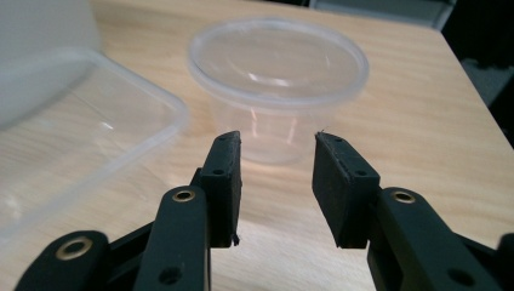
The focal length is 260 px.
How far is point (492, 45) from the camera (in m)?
1.675
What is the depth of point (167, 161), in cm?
19.0
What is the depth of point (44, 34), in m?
0.214
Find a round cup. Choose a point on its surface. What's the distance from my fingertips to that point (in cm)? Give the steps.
Where the fingertips would meet: at (277, 160), depth ~ 11.2 cm
Round cup: at (286, 106), depth ~ 13.8 cm
Ahead = object depth - fingertip depth = 13.8 - 11.2 = 2.6 cm
Right of the fingertips ~ 0.7 cm
Down from the fingertips ~ -2.7 cm
Total distance = sqrt(ahead**2 + right**2 + down**2) = sqrt(2.6**2 + 0.7**2 + (-2.7)**2) = 3.8 cm
